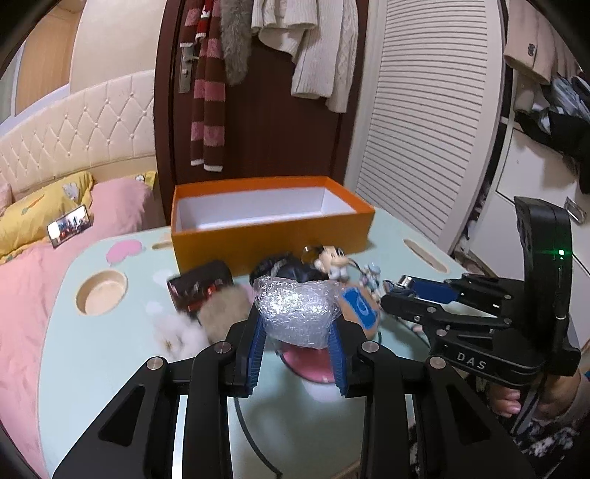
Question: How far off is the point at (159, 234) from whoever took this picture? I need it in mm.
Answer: ~299 mm

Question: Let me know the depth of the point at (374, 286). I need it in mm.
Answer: ~248 mm

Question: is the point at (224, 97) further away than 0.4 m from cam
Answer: yes

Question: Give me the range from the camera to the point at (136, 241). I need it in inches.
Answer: ~10.9 in

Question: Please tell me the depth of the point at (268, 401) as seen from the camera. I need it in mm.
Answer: ~139 mm

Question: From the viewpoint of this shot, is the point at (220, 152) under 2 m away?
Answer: yes

